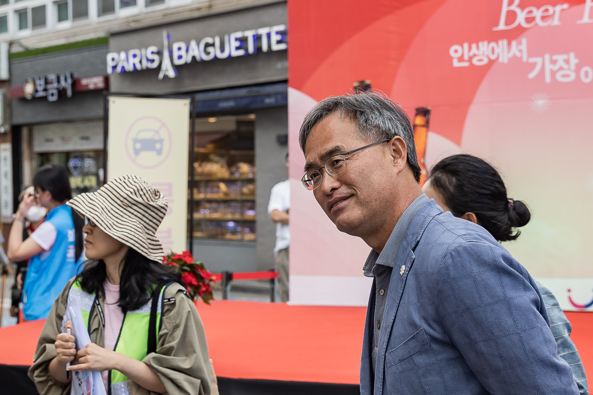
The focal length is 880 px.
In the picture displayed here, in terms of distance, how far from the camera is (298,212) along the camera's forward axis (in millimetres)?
5762

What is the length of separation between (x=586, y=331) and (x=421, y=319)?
3.54 metres

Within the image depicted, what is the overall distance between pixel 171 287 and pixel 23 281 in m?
3.74

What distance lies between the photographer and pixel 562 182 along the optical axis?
5379 millimetres

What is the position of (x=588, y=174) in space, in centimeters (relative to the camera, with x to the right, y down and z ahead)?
(170, -14, 533)

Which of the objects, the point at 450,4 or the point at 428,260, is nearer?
the point at 428,260

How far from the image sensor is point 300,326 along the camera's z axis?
512 centimetres

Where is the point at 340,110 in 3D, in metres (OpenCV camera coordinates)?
(0.08, -0.17, 1.71)

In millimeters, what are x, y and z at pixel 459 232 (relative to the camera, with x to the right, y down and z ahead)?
(289, 63, 1607)

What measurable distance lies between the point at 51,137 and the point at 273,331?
15818 millimetres

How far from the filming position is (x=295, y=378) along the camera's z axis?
364 cm

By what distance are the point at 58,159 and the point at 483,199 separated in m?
18.4

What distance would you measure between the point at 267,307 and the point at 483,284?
15.3 ft

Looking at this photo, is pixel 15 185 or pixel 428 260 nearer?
pixel 428 260

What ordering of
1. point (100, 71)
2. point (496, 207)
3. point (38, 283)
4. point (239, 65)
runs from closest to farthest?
1. point (496, 207)
2. point (38, 283)
3. point (239, 65)
4. point (100, 71)

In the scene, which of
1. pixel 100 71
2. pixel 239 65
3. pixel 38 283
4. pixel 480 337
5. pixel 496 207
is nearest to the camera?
pixel 480 337

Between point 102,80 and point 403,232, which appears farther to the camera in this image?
point 102,80

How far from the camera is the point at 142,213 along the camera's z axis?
2.54m

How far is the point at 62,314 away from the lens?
2702 millimetres

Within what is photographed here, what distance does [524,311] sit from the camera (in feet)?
5.04

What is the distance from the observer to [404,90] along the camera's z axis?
5.61 metres

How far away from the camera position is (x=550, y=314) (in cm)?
210

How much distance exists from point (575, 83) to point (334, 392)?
270cm
